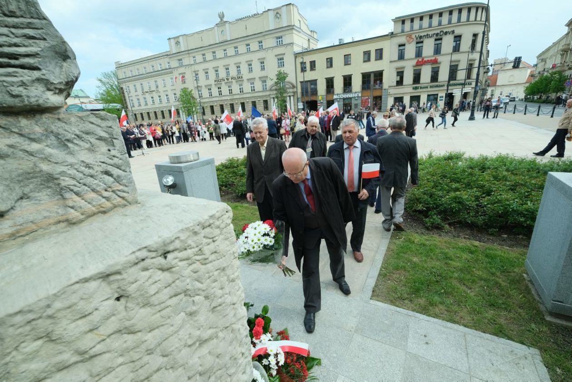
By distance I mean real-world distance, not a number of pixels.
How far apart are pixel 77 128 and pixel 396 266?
159 inches

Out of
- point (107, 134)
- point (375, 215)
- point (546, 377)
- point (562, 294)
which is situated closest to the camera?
point (107, 134)

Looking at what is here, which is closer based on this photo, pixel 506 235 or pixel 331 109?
pixel 506 235

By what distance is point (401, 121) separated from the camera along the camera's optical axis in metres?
4.86

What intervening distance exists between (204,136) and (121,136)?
25.0 metres

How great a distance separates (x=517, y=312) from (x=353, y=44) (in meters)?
46.7

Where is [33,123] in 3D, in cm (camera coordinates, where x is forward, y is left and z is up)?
(133, 126, 34)

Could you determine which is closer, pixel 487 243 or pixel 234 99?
pixel 487 243

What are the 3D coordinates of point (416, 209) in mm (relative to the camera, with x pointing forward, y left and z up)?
(5539, -2717, -389)

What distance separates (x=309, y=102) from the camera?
48594mm

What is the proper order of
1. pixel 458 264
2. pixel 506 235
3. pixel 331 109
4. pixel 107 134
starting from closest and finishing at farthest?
1. pixel 107 134
2. pixel 458 264
3. pixel 506 235
4. pixel 331 109

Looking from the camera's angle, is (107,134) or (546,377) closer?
(107,134)

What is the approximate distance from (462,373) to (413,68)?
46695 millimetres

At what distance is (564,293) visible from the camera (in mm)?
2783

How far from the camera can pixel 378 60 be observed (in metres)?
41.7

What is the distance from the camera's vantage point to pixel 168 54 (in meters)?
57.4

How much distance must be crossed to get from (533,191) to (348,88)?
143ft

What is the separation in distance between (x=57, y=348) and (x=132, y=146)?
2172 centimetres

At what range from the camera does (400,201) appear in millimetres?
4992

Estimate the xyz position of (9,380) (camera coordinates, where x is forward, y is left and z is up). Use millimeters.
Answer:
(949, 988, -677)

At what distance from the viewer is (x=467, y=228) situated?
498 centimetres

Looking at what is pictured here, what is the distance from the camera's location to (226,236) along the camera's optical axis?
1.77 meters

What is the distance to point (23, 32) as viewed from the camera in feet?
4.17
